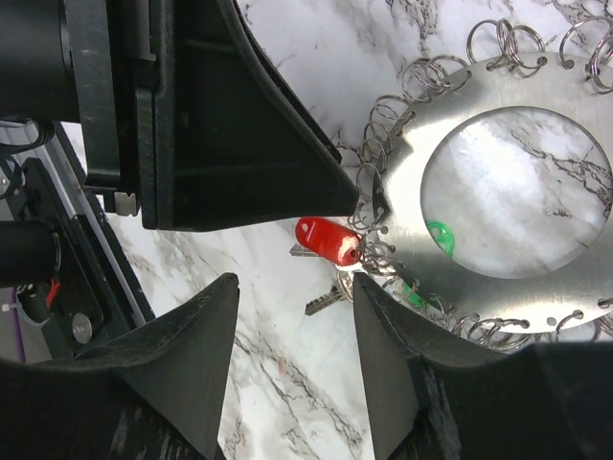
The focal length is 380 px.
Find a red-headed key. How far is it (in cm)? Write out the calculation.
Position in the image: (332, 241)
Opposite edges: (321, 255), (336, 224)
Size in the image = √((336 - 321)² + (255 - 224)²) = 34 px
Real size ≈ 2.2 cm
Distance = focal length · real size / size in the image = 380 · 2.2 / 34 = 24.6 cm
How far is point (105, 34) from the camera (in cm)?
9.8
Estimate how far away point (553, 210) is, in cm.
18.7
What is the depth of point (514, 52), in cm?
19.1
